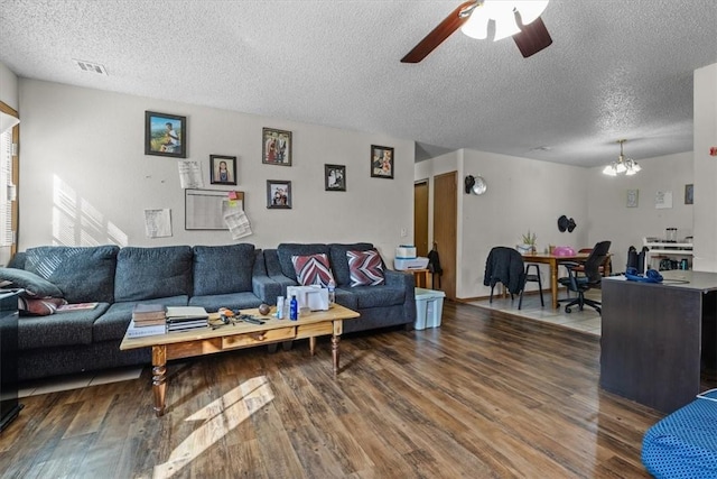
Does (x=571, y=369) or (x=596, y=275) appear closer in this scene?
(x=571, y=369)

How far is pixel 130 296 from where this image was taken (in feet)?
9.50

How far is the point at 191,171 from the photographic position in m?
3.48

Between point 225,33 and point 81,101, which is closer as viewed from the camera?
point 225,33

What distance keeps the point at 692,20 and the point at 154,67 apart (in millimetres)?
3687

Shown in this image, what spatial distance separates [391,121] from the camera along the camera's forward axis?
13.0 ft

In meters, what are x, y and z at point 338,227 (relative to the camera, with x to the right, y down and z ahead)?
(-0.25, -0.16, 4.27)

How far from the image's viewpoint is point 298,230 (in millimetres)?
4031

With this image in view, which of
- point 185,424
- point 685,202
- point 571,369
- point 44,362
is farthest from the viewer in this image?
point 685,202

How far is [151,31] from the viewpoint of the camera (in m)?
2.20

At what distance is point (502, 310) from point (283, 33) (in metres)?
4.18

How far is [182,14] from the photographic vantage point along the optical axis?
202cm

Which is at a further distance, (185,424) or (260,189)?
(260,189)

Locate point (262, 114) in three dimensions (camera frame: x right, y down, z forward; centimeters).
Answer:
(-107, -139, 378)

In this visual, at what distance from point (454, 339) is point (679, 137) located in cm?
424

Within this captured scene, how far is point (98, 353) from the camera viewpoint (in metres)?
2.32

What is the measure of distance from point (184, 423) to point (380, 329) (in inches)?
87.3

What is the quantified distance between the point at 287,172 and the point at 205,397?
2545 mm

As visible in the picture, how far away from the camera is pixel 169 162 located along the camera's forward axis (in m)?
3.41

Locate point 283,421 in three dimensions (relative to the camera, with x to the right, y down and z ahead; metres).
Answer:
(-0.41, 1.01, 1.88)

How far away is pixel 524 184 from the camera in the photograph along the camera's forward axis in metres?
5.90

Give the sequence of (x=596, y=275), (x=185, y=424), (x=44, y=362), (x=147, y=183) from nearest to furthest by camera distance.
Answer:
(x=185, y=424) → (x=44, y=362) → (x=147, y=183) → (x=596, y=275)

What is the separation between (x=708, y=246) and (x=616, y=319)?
1.18 meters
